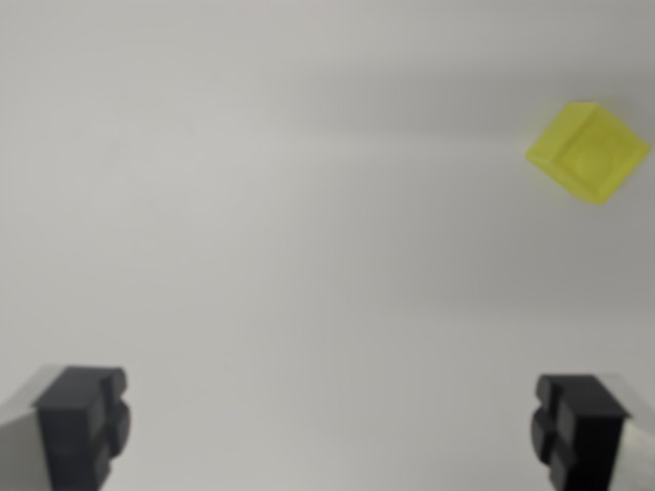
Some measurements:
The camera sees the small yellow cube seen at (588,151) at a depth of 0.376 meters.
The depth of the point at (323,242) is 0.453 meters.
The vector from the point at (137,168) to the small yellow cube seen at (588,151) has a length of 0.357 meters.
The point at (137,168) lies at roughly 0.442 meters from the camera.
